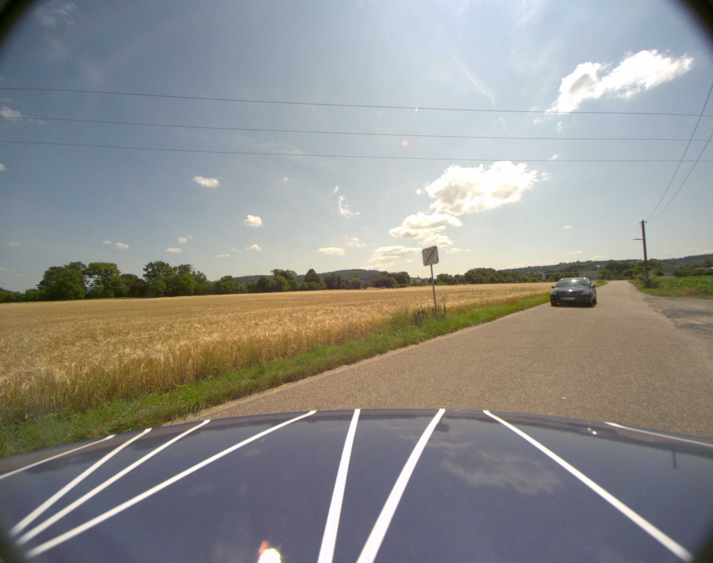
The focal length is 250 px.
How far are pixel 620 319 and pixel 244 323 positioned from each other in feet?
46.8

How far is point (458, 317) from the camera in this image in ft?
34.7

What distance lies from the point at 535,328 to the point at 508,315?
2511mm

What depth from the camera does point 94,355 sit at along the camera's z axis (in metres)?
4.87

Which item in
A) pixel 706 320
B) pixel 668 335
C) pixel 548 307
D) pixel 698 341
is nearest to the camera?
pixel 698 341

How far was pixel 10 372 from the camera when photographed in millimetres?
4045

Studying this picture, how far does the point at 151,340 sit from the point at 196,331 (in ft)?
6.06

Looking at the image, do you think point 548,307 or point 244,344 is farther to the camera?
point 548,307

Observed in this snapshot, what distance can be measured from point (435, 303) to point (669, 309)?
36.3ft

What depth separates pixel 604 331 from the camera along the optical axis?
7798 mm

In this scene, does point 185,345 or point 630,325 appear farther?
point 630,325

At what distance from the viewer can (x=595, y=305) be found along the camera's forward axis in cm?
1421

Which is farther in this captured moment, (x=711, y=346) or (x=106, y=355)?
(x=711, y=346)

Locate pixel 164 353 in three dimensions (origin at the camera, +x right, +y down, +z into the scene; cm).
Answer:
(-380, 136, 493)

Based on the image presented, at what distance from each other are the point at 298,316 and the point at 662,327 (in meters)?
12.5

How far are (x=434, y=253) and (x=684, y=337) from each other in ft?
23.5

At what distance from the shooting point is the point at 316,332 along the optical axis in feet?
23.2

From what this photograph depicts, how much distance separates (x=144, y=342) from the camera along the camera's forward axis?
5.70 m

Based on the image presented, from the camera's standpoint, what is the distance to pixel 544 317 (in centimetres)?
1081

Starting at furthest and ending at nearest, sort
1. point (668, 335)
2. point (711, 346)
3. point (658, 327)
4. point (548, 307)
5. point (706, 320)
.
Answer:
point (548, 307) > point (706, 320) > point (658, 327) > point (668, 335) > point (711, 346)

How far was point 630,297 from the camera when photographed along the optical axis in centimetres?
1899

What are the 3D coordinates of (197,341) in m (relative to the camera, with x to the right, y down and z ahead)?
(-3.81, 1.35, 5.94)

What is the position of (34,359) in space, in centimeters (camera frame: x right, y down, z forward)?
(-620, 143, 480)
